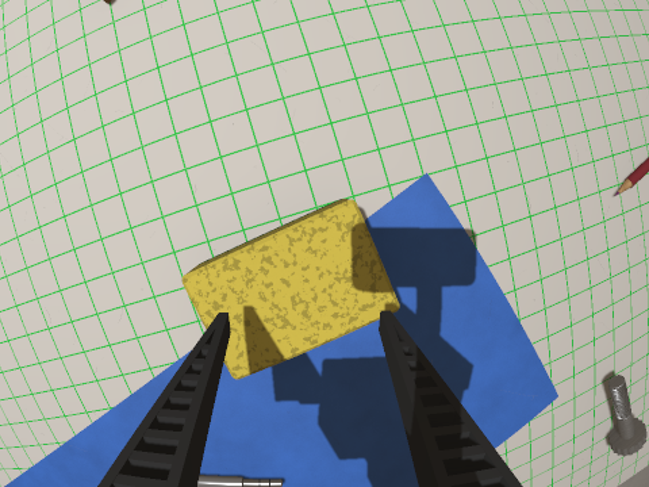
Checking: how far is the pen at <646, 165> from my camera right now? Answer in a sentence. In this image, the depth of the pen at <646, 165> is roughly 25 centimeters.
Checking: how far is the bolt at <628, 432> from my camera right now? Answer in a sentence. In this image, the depth of the bolt at <628, 432> is roughly 26 centimeters.
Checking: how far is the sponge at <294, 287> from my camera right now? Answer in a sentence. In this image, the depth of the sponge at <294, 287> is roughly 21 centimeters.
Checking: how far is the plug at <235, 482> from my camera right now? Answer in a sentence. In this image, the depth of the plug at <235, 482> is roughly 26 centimeters.
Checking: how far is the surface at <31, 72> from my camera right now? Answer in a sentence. In this image, the depth of the surface at <31, 72> is roughly 22 centimeters.
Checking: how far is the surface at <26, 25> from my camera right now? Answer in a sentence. In this image, the depth of the surface at <26, 25> is roughly 21 centimeters.
